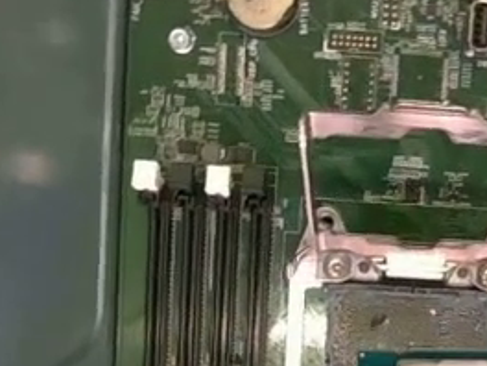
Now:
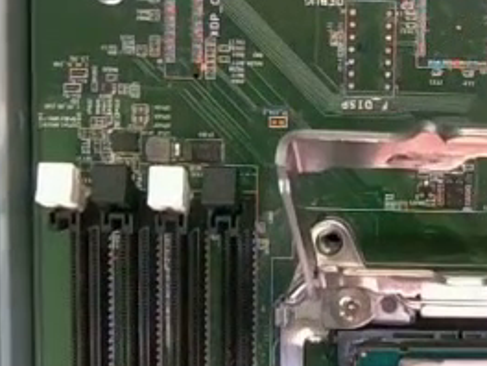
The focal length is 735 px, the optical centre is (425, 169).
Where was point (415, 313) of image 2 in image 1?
[382, 273]
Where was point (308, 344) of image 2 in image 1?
[308, 290]
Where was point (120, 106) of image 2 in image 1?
[185, 122]
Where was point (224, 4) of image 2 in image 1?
[259, 55]
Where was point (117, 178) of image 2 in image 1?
[185, 172]
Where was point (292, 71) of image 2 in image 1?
[304, 103]
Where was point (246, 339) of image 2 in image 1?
[264, 287]
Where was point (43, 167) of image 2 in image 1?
[136, 162]
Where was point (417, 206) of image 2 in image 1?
[386, 199]
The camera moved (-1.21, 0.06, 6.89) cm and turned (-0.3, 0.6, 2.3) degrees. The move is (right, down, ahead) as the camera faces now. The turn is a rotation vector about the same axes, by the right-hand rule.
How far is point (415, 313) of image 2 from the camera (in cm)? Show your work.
Same point in image 1: (382, 273)
Lens distortion: small
Corrected for the turn = (382, 273) rotated by (0.3, -0.6, -2.3) degrees = (378, 271)
Shift in y = 271 − 313 = -42 px
Pixels from centre = 271 − 169 = 102 px
Depth = (focal length × move down − pixels from centre × move ahead) / shift = (735 × 0.06 − 102 × 6.89) / (-42) = (44.1 − 702.78) / (-42) = -658.68 / (-42) = 15.7 cm
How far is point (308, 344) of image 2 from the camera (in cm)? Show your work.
Same point in image 1: (308, 290)
Lens distortion: small
Corrected for the turn = (308, 290) rotated by (0.3, -0.6, -2.3) degrees = (305, 291)
Shift in y = 291 − 344 = -53 px
Pixels from centre = 291 − 169 = 122 px
Depth = (focal length × move down − pixels from centre × move ahead) / shift = (735 × 0.06 − 122 × 6.89) / (-53) = (44.1 − 840.58) / (-53) = -796.48 / (-53) = 15.0 cm
